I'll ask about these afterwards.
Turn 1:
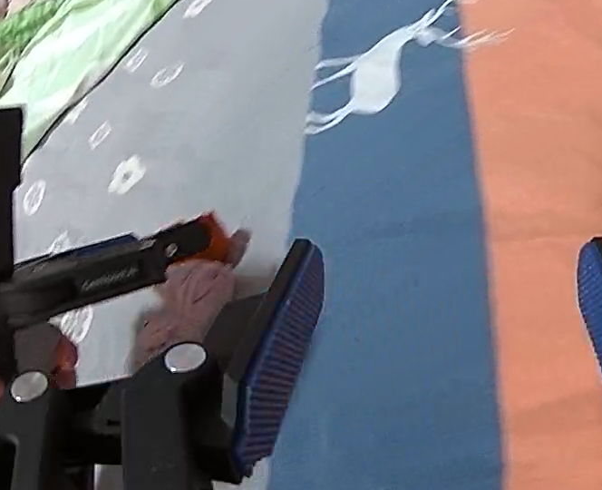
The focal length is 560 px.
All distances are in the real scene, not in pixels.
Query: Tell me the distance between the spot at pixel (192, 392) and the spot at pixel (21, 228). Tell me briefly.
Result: Around 24.9 inches, point to point.
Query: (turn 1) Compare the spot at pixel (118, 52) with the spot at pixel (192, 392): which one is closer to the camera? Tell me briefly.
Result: The spot at pixel (192, 392) sits closer.
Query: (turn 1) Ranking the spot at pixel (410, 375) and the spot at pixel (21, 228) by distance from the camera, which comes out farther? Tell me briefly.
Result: Farther: the spot at pixel (21, 228)
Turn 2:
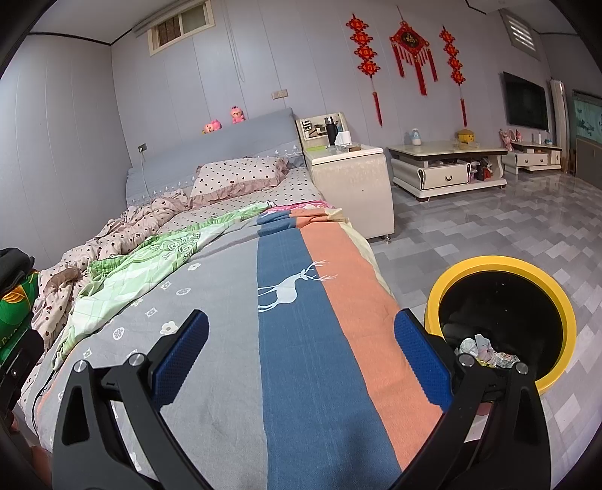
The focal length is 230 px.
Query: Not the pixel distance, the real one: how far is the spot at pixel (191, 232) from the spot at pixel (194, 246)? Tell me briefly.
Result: The distance is about 7.0 inches.
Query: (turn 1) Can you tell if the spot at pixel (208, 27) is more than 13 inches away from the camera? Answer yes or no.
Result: yes
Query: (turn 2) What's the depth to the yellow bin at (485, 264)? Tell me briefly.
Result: Roughly 12.5 inches from the viewpoint.
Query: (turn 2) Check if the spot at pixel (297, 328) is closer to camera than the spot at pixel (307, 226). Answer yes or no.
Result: yes
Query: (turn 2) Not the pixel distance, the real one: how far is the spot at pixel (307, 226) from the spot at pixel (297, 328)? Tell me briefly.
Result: I get 15.1 inches.
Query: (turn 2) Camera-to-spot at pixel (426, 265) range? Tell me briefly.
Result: The spot at pixel (426, 265) sits about 45.8 inches away.
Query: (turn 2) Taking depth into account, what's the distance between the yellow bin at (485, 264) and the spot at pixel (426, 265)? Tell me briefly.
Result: It comes to 36.5 inches.
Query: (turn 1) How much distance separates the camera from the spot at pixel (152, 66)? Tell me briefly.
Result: 25.7 inches, roughly.
